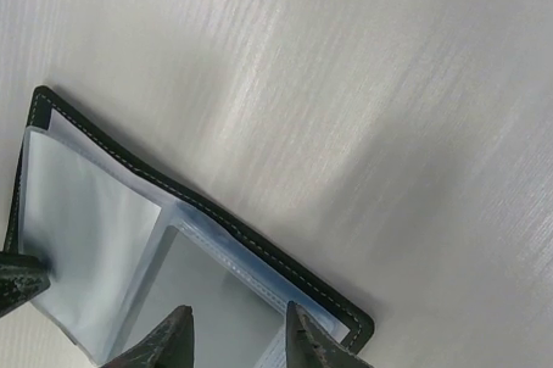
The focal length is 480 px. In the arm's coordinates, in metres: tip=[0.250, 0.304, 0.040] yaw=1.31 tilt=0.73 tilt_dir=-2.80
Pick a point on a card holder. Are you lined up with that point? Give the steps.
Card holder: pixel (134, 246)
Spot straight below the gripper: (264, 295)
Error right in the picture ≈ -0.059 m
Error up in the picture ≈ 0.008 m
Picture right, in the arm's axes = (cos(yaw), sin(yaw)) = (cos(1.31), sin(1.31)) = (0.258, 0.966)
Picture up, in the arm's axes = (-sin(yaw), cos(yaw)) = (-0.966, 0.258)
Move = error right · picture right + error up · picture up = -0.059 · (0.258, 0.966) + 0.008 · (-0.966, 0.258) = (-0.023, -0.055) m
Target = tip + move = (0.250, 0.304) + (-0.023, -0.055) = (0.227, 0.249) m
Distance to move = √((-0.023)² + (-0.055)²) = 0.060 m
Lined up (within 0.02 m)? 0.060 ≥ 0.02, so no
